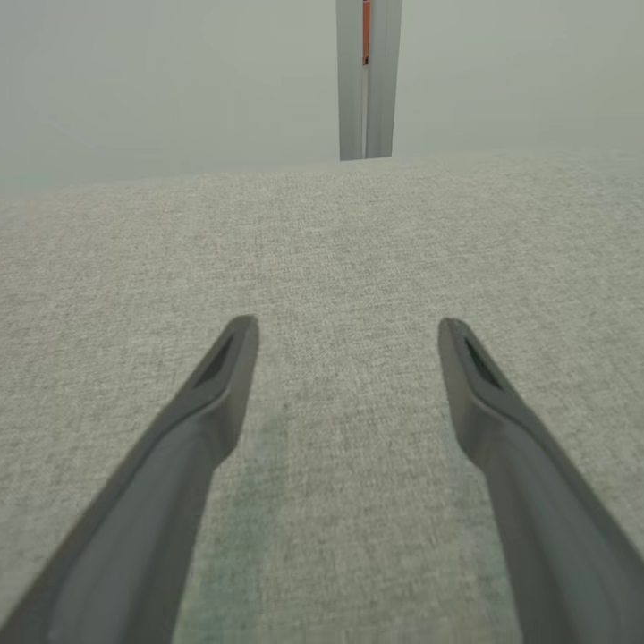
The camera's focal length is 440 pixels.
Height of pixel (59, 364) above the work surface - 0.0in.
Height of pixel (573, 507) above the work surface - 1.7in.
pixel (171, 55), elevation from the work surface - 0.7in.
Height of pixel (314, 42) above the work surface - 0.8in.
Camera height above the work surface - 4.0in.
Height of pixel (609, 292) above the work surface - 0.0in.
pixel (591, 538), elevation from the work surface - 1.7in.
